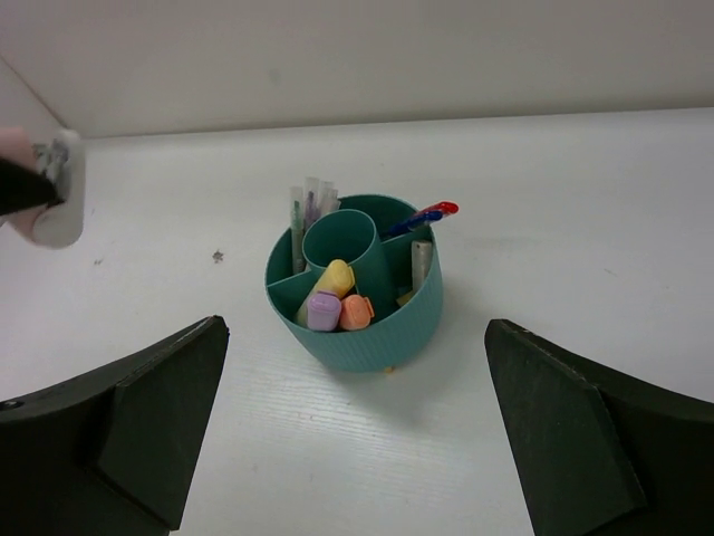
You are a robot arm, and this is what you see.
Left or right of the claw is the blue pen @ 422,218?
right
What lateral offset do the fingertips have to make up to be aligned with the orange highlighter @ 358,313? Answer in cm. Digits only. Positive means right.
+0.3
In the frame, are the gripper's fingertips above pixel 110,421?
yes
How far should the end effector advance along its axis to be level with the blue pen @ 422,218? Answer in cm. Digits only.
17.1
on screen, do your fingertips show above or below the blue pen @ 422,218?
below
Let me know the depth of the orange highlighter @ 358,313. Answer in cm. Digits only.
29.7
